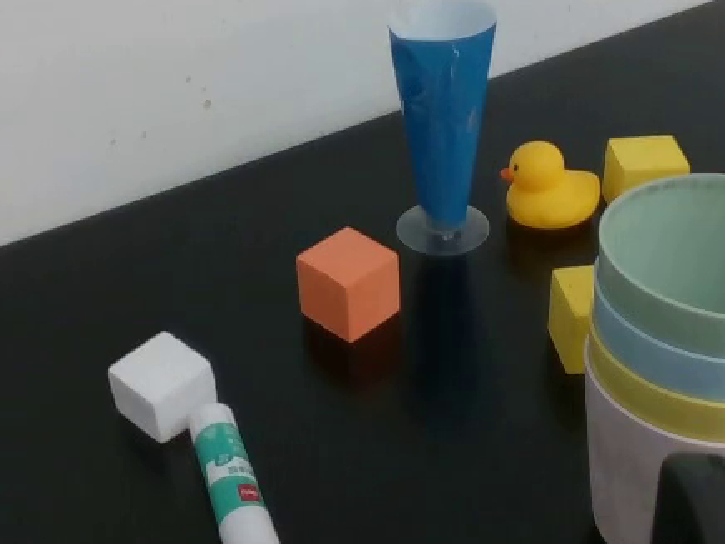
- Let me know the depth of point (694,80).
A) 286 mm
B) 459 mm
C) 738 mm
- C
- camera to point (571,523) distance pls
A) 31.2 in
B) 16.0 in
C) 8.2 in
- B
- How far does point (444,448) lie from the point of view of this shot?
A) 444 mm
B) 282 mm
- A
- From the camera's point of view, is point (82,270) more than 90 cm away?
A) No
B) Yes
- A
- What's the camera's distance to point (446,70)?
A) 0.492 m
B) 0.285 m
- A
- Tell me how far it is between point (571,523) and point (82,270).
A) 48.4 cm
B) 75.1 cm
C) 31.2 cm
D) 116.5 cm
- C
